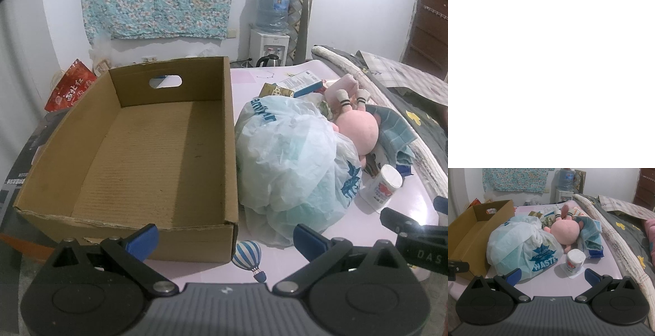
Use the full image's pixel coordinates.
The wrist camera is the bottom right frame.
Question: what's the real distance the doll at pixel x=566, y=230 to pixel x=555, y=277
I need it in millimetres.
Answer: 153 millimetres

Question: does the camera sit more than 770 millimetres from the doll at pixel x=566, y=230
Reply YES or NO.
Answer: NO

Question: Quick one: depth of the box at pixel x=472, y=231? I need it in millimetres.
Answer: 418 millimetres

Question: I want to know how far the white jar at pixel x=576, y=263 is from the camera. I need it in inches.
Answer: 9.8 inches

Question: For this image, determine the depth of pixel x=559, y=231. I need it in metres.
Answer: 0.315 metres

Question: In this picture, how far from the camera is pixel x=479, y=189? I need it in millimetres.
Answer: 1182 millimetres

